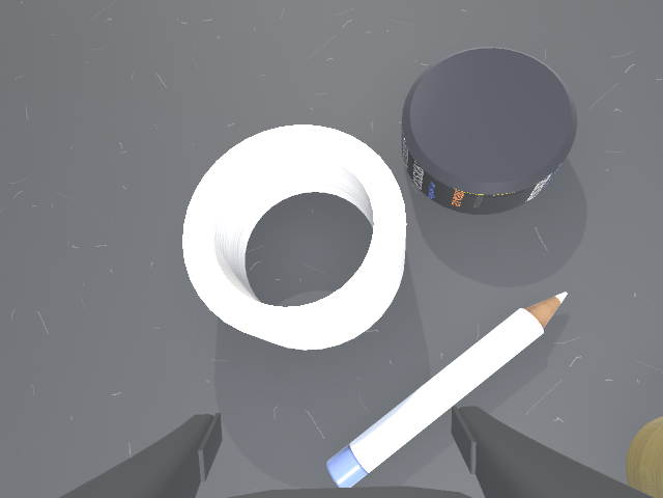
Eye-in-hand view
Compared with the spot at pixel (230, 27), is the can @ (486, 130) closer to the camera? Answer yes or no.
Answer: Yes.
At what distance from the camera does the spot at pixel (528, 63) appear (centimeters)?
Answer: That's 22.9 centimeters.
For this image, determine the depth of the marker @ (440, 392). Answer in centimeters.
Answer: 20.8 centimeters from the camera.
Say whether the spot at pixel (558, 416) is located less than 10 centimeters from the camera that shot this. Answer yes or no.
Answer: No.
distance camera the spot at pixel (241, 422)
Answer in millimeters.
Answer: Maybe 231 millimeters.
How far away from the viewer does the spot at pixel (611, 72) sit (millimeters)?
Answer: The spot at pixel (611, 72) sits about 260 millimeters away.
